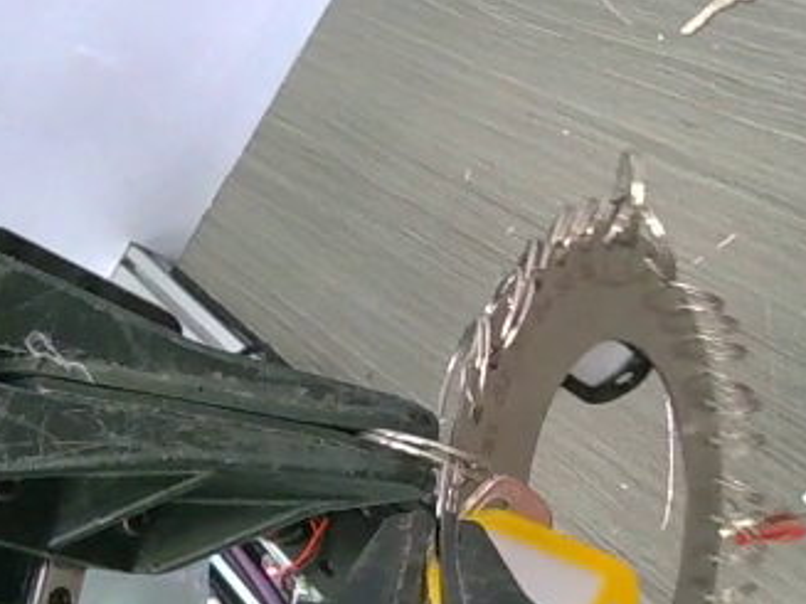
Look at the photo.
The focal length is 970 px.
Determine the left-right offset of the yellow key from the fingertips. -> right: 0.02 metres
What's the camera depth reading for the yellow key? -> 0.17 metres
